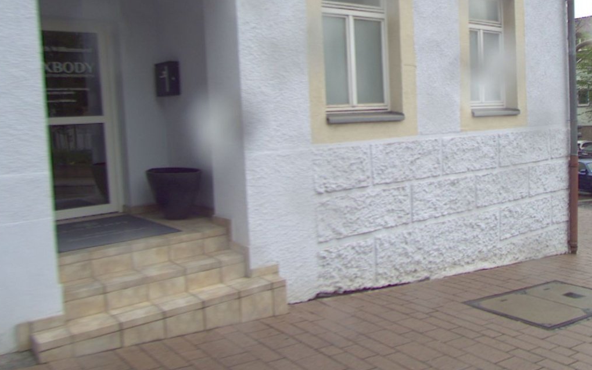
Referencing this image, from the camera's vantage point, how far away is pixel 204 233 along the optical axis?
16.9 ft

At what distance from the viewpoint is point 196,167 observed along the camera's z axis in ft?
20.1

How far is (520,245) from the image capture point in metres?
7.24

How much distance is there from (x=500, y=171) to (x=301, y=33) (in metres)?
3.23

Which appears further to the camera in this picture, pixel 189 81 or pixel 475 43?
pixel 475 43

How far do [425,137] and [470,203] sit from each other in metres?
1.08

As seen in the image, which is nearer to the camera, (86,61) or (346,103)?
(346,103)

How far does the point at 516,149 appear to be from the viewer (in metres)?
7.06

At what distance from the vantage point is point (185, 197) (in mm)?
5682

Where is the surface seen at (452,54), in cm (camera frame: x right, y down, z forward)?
(177, -143, 634)

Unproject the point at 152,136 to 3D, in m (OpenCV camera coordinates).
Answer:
(-1.55, -0.52, 6.60)

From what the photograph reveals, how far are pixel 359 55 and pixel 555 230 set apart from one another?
3.87 metres

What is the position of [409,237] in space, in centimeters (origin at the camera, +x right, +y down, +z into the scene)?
(122, 55, 609)

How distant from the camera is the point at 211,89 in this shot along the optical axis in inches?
212

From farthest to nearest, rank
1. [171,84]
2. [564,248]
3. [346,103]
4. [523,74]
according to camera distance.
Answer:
[564,248] > [523,74] > [171,84] > [346,103]

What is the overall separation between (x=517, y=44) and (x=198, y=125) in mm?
4082

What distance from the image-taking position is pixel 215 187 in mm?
5549

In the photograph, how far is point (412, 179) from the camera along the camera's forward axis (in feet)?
20.0

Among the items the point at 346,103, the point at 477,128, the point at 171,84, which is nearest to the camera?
the point at 346,103

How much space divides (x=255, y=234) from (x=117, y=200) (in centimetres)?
231

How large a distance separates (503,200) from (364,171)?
2.34 meters

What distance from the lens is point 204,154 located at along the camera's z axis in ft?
19.3

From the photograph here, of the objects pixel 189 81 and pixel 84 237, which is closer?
pixel 84 237
